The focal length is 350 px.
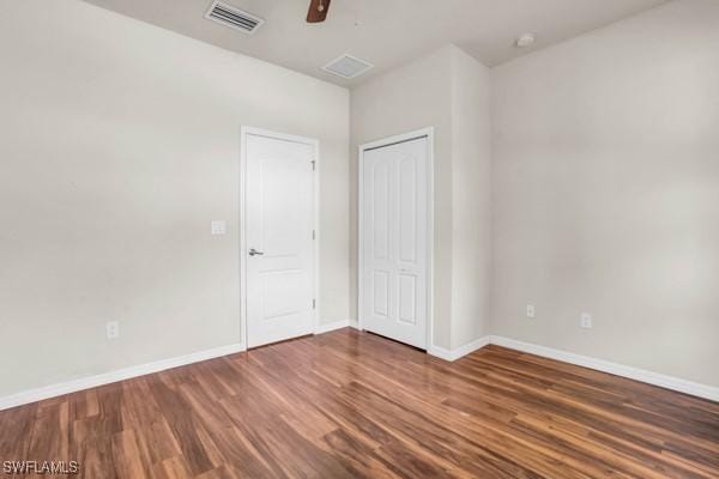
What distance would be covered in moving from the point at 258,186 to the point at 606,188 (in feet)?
10.4

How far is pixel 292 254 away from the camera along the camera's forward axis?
3803 mm

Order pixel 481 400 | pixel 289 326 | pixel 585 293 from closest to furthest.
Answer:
pixel 481 400 < pixel 585 293 < pixel 289 326

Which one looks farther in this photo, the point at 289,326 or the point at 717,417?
the point at 289,326

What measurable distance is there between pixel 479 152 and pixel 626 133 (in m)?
1.17

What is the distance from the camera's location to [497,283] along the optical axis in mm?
3656

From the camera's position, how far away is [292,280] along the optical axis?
381cm

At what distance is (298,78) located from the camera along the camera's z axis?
3803 mm

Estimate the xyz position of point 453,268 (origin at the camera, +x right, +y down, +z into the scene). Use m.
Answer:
(0.88, 0.27, 3.24)

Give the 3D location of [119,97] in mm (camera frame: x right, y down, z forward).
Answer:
(-1910, -1129, 2762)

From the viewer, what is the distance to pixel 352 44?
10.5ft

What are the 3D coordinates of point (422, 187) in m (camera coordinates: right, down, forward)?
(0.63, -0.52, 3.47)

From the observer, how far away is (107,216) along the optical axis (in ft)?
8.92

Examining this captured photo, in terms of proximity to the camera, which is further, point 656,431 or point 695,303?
point 695,303

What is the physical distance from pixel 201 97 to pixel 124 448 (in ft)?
9.01

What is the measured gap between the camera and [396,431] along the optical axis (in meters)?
2.09

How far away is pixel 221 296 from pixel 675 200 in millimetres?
3833

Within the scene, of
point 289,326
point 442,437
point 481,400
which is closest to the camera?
point 442,437

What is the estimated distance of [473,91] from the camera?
11.2ft

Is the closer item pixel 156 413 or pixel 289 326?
pixel 156 413

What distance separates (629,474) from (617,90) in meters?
2.75

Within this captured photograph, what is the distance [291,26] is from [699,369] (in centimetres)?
409

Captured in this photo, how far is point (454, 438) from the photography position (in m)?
2.02
